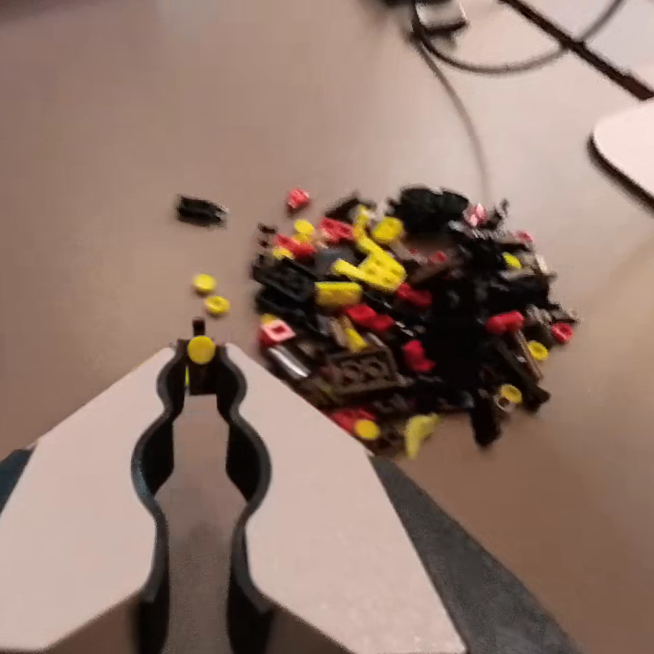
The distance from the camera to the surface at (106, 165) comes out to 10.2 in.
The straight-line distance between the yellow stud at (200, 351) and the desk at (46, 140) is 7.6 in.
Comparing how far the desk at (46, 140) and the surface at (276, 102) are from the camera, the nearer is the desk at (46, 140).
